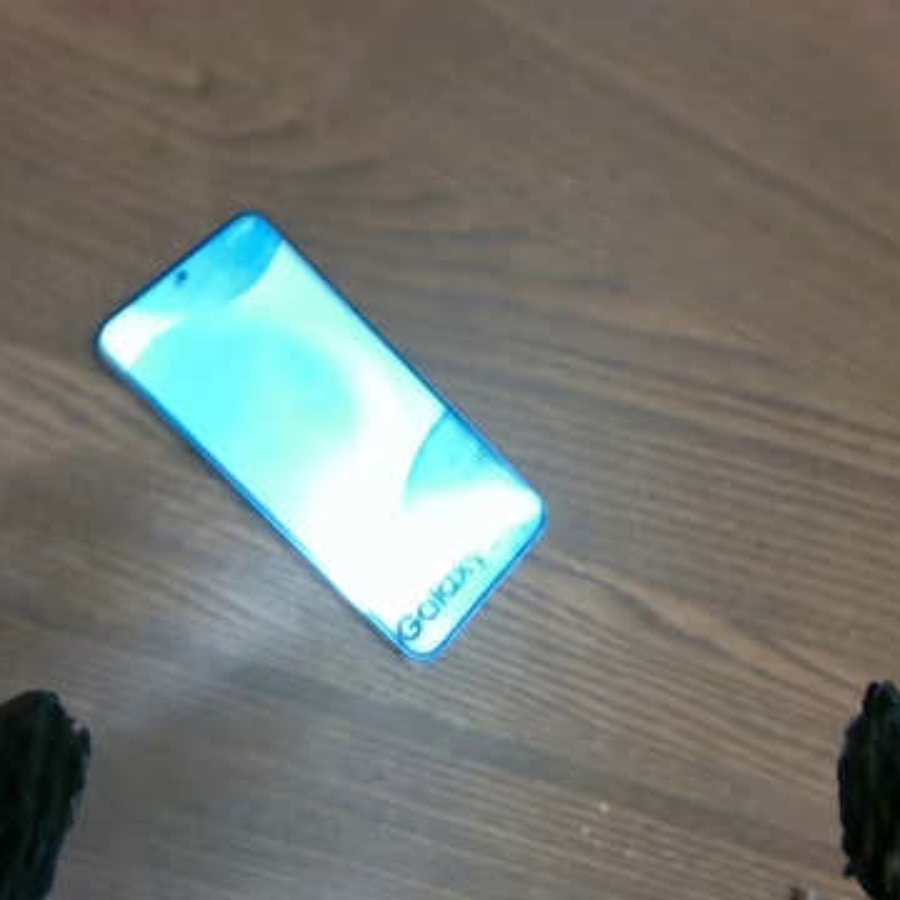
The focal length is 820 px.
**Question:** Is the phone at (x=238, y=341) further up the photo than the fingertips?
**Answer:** Yes.

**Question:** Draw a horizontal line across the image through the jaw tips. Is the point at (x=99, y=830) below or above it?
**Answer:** Below.

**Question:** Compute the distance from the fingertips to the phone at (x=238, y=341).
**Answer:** Roughly 210 mm.

